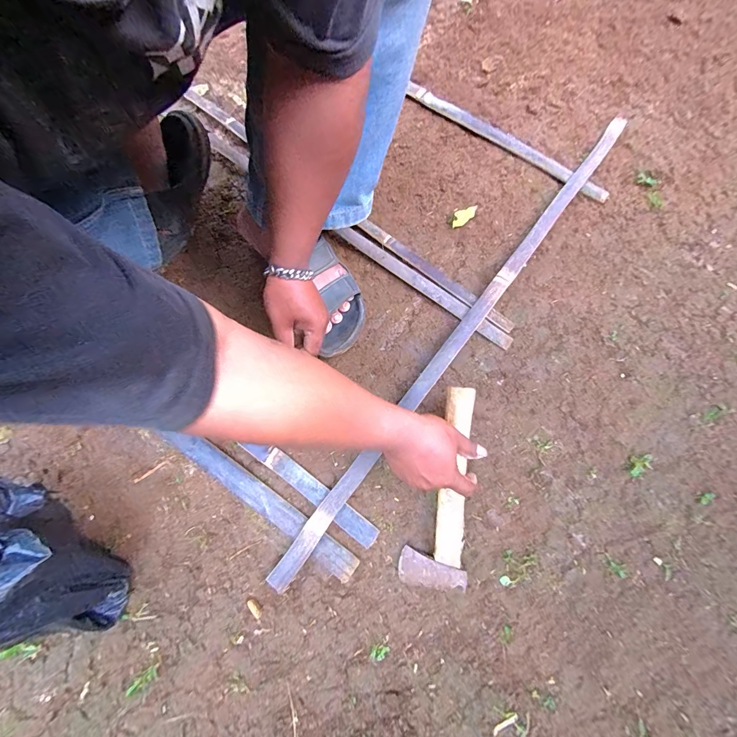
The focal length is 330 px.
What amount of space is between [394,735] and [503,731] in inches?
5.45

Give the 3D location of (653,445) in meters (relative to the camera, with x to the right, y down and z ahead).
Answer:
(0.438, 0.118, 0.512)

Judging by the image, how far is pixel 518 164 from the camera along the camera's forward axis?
0.648 metres

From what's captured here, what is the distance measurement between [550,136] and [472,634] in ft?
2.906

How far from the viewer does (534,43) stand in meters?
0.757

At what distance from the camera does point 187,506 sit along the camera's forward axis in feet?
1.568

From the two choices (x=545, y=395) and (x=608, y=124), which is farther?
(x=608, y=124)

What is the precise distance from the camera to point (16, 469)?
1.570 ft

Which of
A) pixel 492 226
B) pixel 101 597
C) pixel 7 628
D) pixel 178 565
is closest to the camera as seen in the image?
pixel 7 628

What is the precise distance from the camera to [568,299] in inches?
22.83

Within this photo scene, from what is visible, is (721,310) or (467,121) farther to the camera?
(467,121)

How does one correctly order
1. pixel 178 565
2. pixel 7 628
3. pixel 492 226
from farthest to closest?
1. pixel 492 226
2. pixel 178 565
3. pixel 7 628

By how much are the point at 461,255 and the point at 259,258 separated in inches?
14.51

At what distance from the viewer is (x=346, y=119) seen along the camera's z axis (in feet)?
0.950

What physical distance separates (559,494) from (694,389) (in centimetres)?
29.4

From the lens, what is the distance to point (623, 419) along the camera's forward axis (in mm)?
523

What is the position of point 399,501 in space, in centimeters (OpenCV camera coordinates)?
(4.5, 19.3, 48.4)

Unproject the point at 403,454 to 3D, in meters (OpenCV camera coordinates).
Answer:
(0.039, 0.097, 0.376)

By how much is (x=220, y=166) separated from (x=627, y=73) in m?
0.894

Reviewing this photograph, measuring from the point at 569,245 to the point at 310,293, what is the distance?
0.493m

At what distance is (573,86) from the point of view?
2.338 ft

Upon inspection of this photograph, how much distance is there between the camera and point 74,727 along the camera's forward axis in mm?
405

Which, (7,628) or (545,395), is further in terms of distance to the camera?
(545,395)
